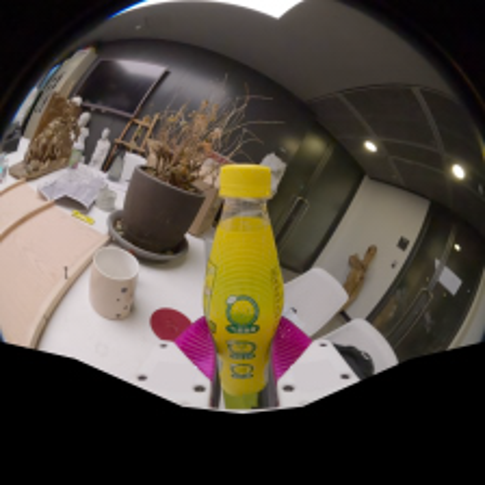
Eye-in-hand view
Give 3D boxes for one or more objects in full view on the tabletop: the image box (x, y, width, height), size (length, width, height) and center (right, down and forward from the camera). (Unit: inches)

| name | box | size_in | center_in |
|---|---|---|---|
| white speckled cup | [89, 247, 50, 73] | [3.6, 3.3, 3.7] | [-8.8, 2.8, 10.2] |

